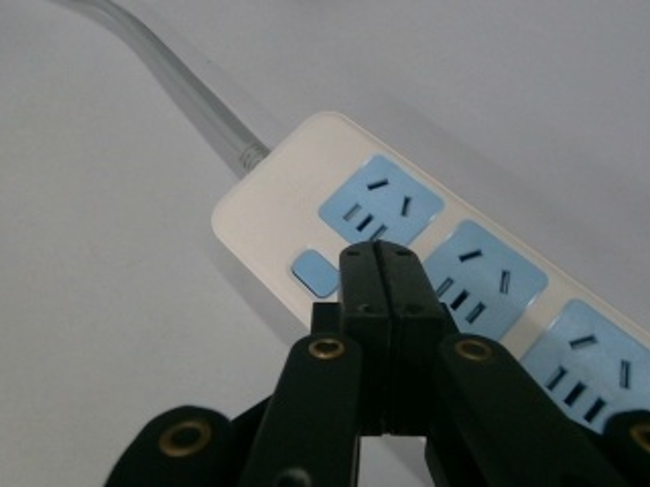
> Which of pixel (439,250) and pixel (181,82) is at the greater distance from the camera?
Looks like pixel (181,82).
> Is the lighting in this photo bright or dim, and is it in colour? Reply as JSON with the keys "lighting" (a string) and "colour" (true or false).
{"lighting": "dim", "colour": true}
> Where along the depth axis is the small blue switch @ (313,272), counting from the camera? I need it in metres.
It's 0.154 meters away.
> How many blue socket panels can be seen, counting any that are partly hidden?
There are three blue socket panels in view.
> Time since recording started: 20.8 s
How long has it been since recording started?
20.8 s
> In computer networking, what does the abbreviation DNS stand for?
Domain Name System
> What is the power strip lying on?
A plain, pale surface
